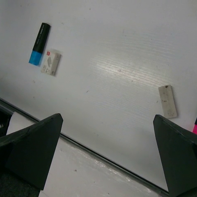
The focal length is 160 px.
Test item: indicate whether the grey eraser at [167, 101] is located left or right of the gripper. -> right
Is the blue-and-black marker at [39, 43] to your left, gripper-wise? Yes or no? -> yes
How deep is the grey eraser at [167, 101] relative to the fingertips, in the gripper's pointing direction (m)? -> 0.083 m
Lateral offset, tool tip to the white eraser at [50, 62] (m)? -> 0.139 m left
